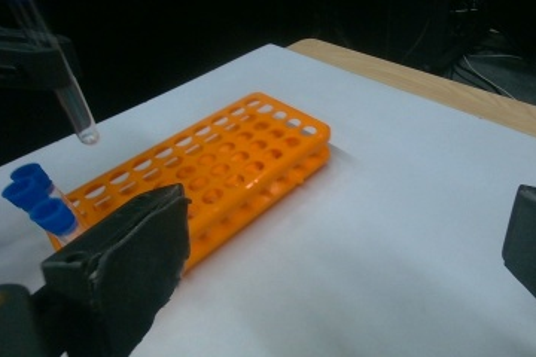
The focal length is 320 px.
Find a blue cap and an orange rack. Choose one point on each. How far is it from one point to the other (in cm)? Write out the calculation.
Blue cap: at (52, 216), depth ≈ 17.4 cm
Orange rack: at (241, 158), depth ≈ 30.8 cm
Difference across the image ≈ 8.4 cm
Depth difference = 30.8 - 17.4 = 13.4 cm
Distance = √(difference across the image² + depth difference²) = √(8.4² + 13.4²) = 15.8 cm
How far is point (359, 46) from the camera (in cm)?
153.9
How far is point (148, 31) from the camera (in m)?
0.978
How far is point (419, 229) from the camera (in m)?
0.282
